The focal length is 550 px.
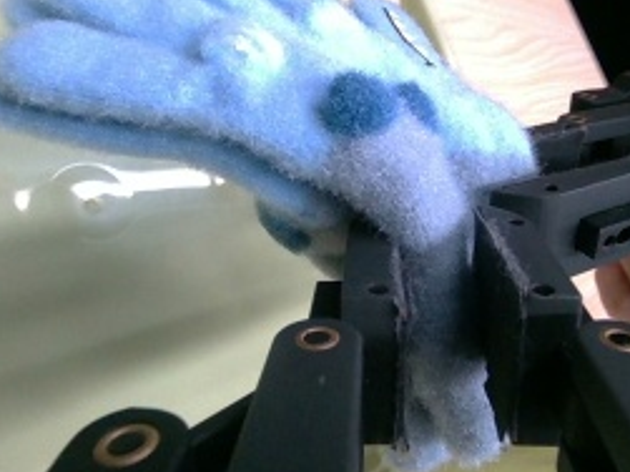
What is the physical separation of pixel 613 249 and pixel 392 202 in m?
0.07

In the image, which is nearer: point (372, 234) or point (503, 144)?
point (372, 234)

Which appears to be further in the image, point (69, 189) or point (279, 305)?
point (279, 305)

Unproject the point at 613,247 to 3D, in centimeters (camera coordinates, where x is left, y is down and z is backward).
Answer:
(-6.8, 0.3, -11.6)

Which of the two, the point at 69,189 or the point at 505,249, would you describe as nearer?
the point at 505,249

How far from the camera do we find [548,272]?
0.231 feet

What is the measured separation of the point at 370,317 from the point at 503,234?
0.03 meters

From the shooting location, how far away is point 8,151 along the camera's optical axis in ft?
0.57

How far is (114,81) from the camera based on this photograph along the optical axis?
3.24 inches

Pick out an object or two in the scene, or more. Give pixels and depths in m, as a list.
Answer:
- glove (272, 106): 0.083 m

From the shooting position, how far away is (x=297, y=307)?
0.720 feet

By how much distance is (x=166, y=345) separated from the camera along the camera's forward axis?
186 mm

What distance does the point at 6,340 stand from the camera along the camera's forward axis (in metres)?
0.16

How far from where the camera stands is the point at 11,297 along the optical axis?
164 millimetres

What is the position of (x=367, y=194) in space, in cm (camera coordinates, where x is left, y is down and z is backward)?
(-0.8, -0.6, -8.5)

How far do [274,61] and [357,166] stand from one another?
21mm

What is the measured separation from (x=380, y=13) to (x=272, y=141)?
53 millimetres

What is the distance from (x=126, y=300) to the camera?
18.2cm
